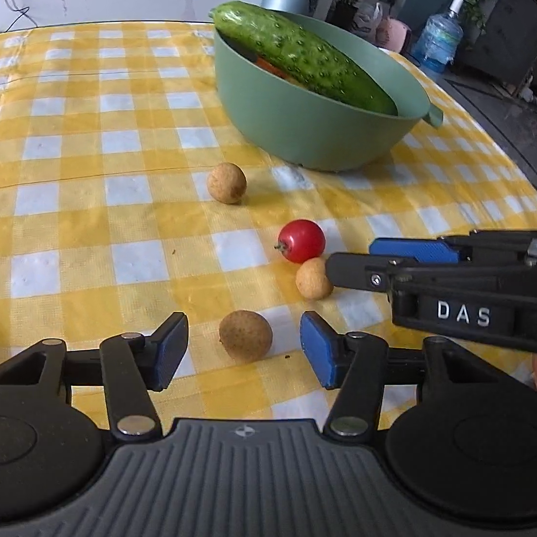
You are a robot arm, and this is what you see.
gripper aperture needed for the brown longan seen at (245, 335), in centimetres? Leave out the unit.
2.6
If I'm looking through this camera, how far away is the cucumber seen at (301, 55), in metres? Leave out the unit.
0.227
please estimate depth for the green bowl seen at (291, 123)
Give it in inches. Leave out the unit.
9.5
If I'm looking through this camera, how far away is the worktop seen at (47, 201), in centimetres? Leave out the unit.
21.4
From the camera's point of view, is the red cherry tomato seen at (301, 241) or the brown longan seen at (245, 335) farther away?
red cherry tomato
